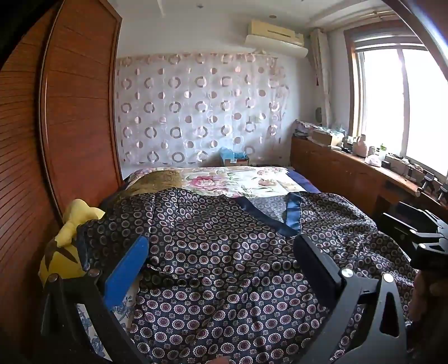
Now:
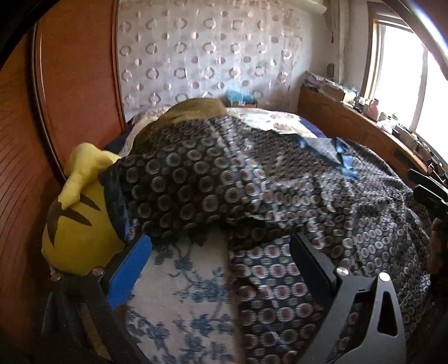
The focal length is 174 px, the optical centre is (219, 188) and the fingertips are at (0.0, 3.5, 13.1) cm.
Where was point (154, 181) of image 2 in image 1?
[101, 238]
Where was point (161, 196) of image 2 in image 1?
[104, 247]
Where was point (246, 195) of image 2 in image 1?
[149, 252]
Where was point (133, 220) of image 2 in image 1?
[90, 259]
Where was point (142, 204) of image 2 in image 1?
[95, 250]
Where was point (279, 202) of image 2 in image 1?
[181, 260]
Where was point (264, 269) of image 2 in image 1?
[156, 304]
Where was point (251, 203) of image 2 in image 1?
[151, 258]
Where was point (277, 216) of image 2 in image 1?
[174, 270]
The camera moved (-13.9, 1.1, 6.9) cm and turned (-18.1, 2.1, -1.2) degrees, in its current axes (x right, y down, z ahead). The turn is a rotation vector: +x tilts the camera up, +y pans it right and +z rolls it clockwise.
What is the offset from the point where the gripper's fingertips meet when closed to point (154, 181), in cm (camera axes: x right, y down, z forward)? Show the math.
Same point in image 1: (101, 238)
Lens distortion: too large to triangulate
Depth by eye ≈ 16.7 cm
Right of the camera ≈ -6.6 cm
Down from the camera ≈ -0.7 cm
Offset = (right, down, depth) - fingertips = (-6.6, -0.7, 16.7) - (0.0, 3.5, 13.1) = (-6.6, -4.2, 3.6) cm
Between the fingers? no
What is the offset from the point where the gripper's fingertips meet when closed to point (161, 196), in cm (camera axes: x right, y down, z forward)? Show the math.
Same point in image 1: (104, 247)
Lens distortion: too large to triangulate
Depth by eye ≈ 16.7 cm
Right of the camera ≈ -5.8 cm
Down from the camera ≈ 0.8 cm
Offset = (right, down, depth) - fingertips = (-5.8, 0.8, 16.7) - (0.0, 3.5, 13.1) = (-5.8, -2.7, 3.6) cm
Between the fingers? no
